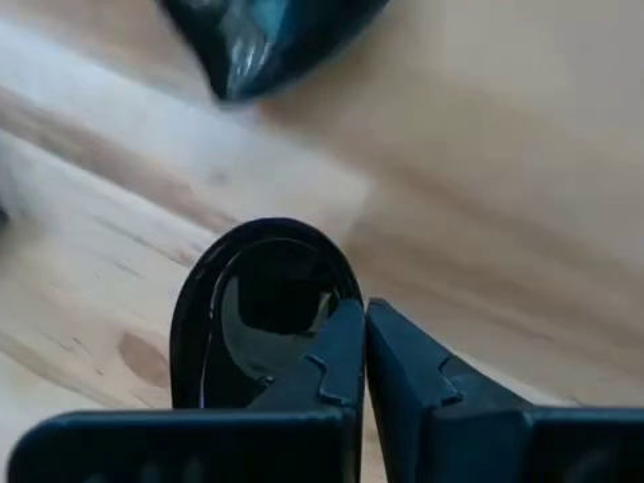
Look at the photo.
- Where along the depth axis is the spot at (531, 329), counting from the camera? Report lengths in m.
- about 0.155m
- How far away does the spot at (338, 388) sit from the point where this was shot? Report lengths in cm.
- about 6.2cm
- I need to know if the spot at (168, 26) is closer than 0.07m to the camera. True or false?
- false
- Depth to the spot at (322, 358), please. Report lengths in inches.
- about 2.8in
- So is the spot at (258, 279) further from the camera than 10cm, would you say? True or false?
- true
